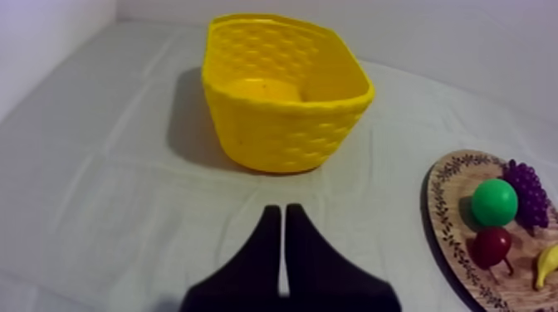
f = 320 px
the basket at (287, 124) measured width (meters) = 0.179
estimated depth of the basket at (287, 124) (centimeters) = 31.0
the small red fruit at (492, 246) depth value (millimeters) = 303
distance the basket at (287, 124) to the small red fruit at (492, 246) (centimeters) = 27.7
